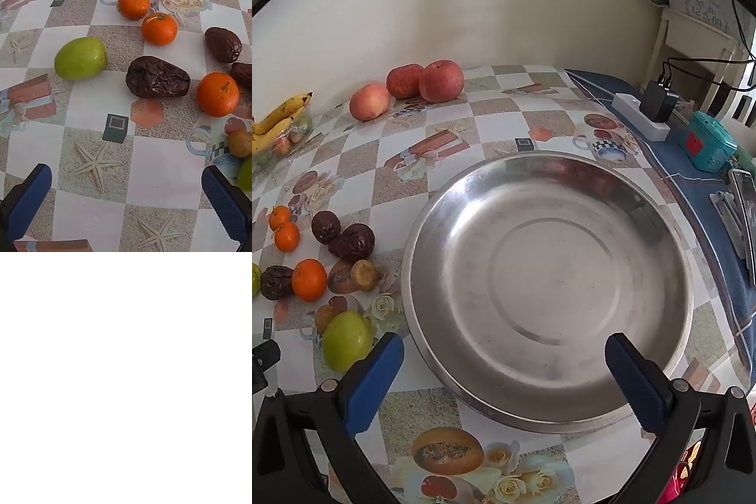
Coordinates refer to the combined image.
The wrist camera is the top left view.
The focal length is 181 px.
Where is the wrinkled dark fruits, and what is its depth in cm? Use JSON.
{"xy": [157, 77], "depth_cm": 14.2}
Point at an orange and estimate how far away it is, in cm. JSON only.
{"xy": [218, 94], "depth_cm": 13.2}
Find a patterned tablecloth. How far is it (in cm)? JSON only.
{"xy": [90, 202], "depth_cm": 14.7}
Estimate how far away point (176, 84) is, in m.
0.147
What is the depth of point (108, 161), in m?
0.155
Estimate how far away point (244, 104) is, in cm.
15.8
